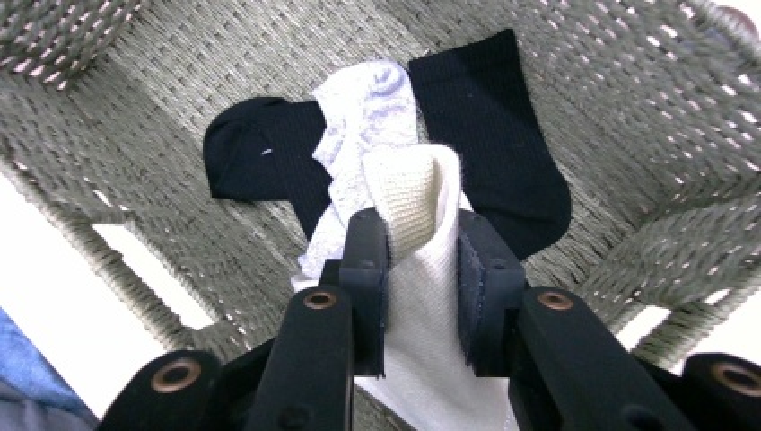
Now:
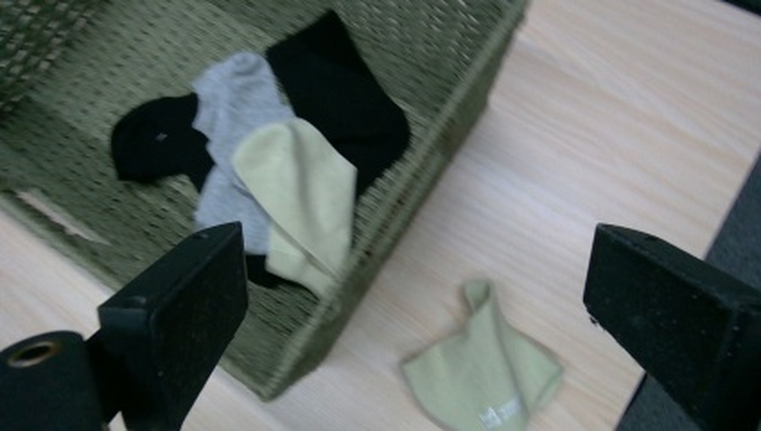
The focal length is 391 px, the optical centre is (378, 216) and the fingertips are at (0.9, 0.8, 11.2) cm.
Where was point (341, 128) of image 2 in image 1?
[489, 192]
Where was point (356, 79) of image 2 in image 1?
[520, 131]
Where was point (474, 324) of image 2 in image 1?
out of view
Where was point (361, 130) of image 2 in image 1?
[513, 201]
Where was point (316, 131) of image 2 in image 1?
[459, 183]
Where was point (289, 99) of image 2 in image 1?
[429, 135]
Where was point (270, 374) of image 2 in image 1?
out of view
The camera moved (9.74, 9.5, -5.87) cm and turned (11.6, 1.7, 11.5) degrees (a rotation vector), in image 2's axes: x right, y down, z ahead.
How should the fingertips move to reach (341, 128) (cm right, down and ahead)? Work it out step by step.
Same point in image 1: (489, 192)
Lens distortion: small
Corrected for the turn = (489, 192) rotated by (-11.6, -1.7, -11.5) degrees = (478, 250)
Parallax in x = 478 - 341 = 137 px
Pixels from centre = 478 - 378 = 100 px
Depth = (focal length * move right - pixels from centre * move ahead) / parallax = (391 * 9.74 - 100 * (-5.87)) / 137 = (3808.34 - (-587)) / 137 = 4395.34 / 137 = 32.1 cm
Right of the camera = (x - centre x) * depth / focal length = (341 - 378) * 32.1 / 391 = -3.0 cm
Down from the camera = (y - centre y) * depth / focal length = (128 - 216) * 32.1 / 391 = -7.2 cm
From the fingertips = (right, down, depth) - fingertips = (-3.0, -7.2, 32.1) - (0.9, 0.8, 11.2) = (-3.9, -8.0, 20.9) cm
Would the fingertips close on that exact spot? no
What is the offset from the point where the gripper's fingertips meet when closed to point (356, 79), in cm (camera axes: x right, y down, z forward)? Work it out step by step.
Same point in image 1: (520, 131)
Lens distortion: small
Corrected for the turn = (520, 131) rotated by (-11.6, -1.7, -11.5) degrees = (492, 187)
Parallax in x = 492 - 356 = 136 px
Pixels from centre = 492 - 378 = 114 px
Depth = (focal length * move right - pixels from centre * move ahead) / parallax = (391 * 9.74 - 114 * (-5.87)) / 136 = (3808.34 - (-669.18)) / 136 = 4477.52 / 136 = 32.9 cm
Right of the camera = (x - centre x) * depth / focal length = (356 - 378) * 32.9 / 391 = -1.9 cm
Down from the camera = (y - centre y) * depth / focal length = (79 - 216) * 32.9 / 391 = -11.5 cm
From the fingertips = (right, down, depth) - fingertips = (-1.9, -11.5, 32.9) - (0.9, 0.8, 11.2) = (-2.8, -12.3, 21.7) cm
Would the fingertips close on that exact spot? no
